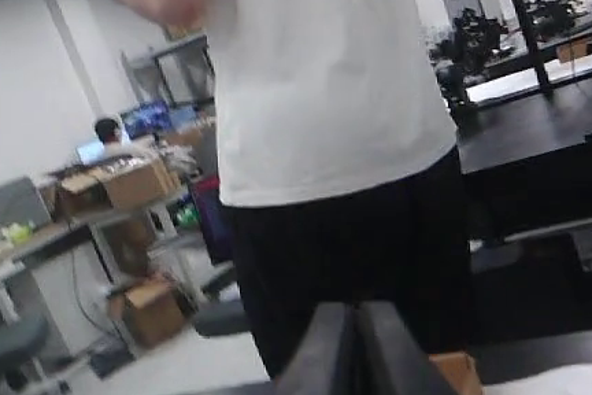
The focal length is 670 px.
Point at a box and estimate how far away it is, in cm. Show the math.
Location: (147, 309)
Edges: (134, 285), (163, 342)
Span in pixels = √((163 - 134)² + (342 - 285)²) = 64 px
Actual span ≈ 32.5 cm
Distance from the camera = focal length · actual span / span in pixels = 670 · 32.5 / 64 = 340.2 cm
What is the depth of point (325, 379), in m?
0.09
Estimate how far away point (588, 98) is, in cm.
153.3
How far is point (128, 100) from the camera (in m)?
5.49
